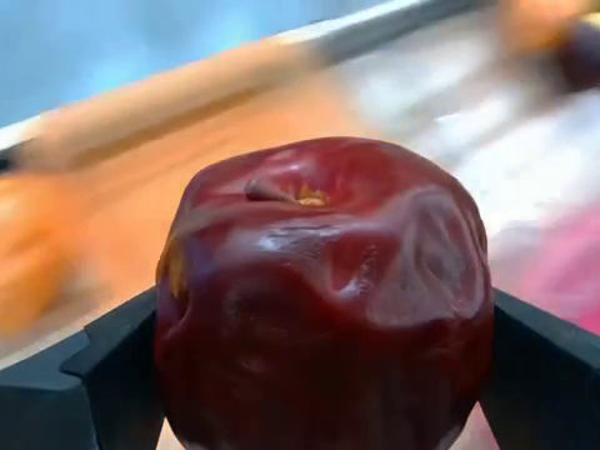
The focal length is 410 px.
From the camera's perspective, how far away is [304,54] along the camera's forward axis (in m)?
0.350

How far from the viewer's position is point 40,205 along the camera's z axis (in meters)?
0.213

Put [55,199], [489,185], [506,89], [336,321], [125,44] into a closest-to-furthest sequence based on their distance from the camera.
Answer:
[336,321] → [55,199] → [125,44] → [489,185] → [506,89]

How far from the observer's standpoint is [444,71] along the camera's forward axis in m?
0.417

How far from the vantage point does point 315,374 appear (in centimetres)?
6.4

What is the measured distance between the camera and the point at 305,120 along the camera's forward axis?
34.3cm

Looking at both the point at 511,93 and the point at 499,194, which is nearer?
the point at 499,194

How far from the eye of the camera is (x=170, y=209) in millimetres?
286

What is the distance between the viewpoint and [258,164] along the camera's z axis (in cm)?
8.5

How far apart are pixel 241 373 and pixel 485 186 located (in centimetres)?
37.8

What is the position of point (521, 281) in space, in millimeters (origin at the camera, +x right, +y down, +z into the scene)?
(198, 51, 368)

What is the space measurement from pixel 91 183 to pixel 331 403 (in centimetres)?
26.2

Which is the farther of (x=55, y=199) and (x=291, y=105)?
(x=291, y=105)

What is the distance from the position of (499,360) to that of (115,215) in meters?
0.254

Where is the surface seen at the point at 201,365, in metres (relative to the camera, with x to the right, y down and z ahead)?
(-0.017, 0.024, 0.067)

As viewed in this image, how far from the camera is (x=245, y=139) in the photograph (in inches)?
12.67

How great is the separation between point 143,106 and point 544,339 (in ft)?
0.797
